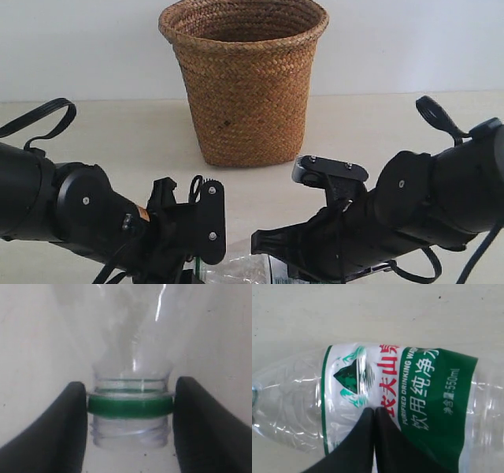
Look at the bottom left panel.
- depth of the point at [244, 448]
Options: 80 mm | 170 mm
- 80 mm
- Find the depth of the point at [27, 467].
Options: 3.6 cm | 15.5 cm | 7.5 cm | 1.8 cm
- 7.5 cm
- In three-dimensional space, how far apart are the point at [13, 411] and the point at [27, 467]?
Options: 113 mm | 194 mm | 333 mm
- 113 mm
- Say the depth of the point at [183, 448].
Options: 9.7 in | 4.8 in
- 4.8 in
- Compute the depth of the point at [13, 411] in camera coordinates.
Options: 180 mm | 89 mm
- 180 mm
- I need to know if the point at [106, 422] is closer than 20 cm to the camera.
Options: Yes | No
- Yes
